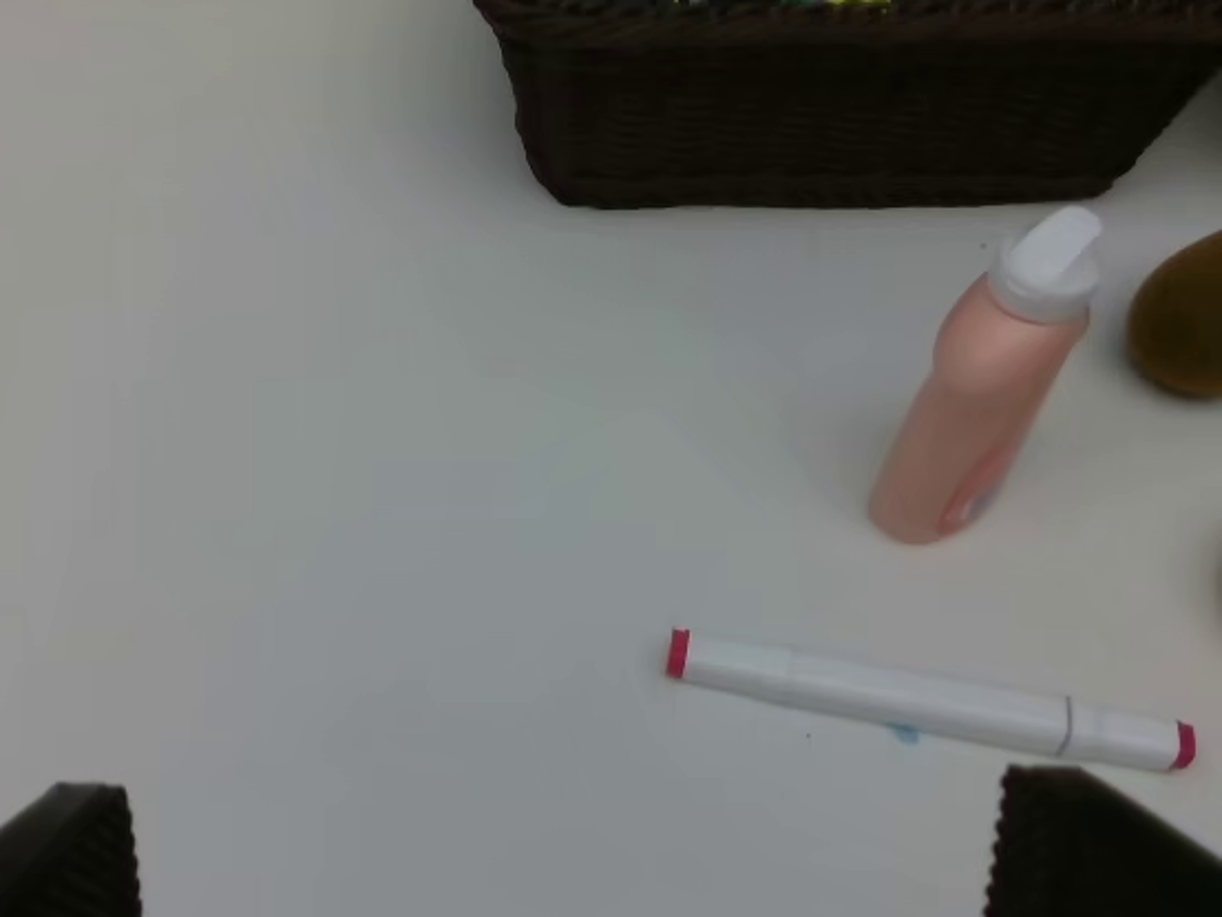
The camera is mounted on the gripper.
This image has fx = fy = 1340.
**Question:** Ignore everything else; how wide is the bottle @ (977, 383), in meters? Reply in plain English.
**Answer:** The real width of the bottle @ (977, 383) is roughly 0.038 m.

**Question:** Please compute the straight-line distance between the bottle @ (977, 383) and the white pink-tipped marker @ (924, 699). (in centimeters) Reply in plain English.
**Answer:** The 3D distance between the bottle @ (977, 383) and the white pink-tipped marker @ (924, 699) comes to 10.0 cm.

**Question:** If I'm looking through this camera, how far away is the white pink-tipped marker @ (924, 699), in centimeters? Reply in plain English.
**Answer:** Along the camera's viewing axis, the white pink-tipped marker @ (924, 699) is 41.6 cm out.

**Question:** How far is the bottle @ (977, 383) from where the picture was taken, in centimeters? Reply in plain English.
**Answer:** The estimated depth of the bottle @ (977, 383) from the camera is 38.7 cm.

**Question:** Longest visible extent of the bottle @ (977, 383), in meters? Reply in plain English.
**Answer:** From one end to the other, the bottle @ (977, 383) is roughly 0.124 m.

